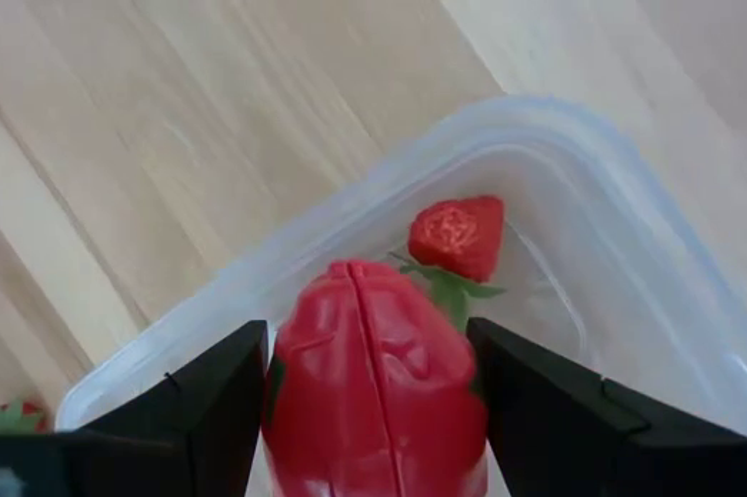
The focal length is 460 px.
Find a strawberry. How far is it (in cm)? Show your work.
Position in the image: (457, 227)
Opposite edges: (410, 228), (501, 241)
Apparent span = sqrt((501 - 410)^2 + (241 - 228)^2) = 92 px
Real span: about 3.0 cm
Distance from the camera = focal length * real span / apparent span = 460 * 3.0 / 92 = 15.0 cm
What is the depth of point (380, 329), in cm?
8.1
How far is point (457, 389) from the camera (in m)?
0.08
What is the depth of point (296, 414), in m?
0.08
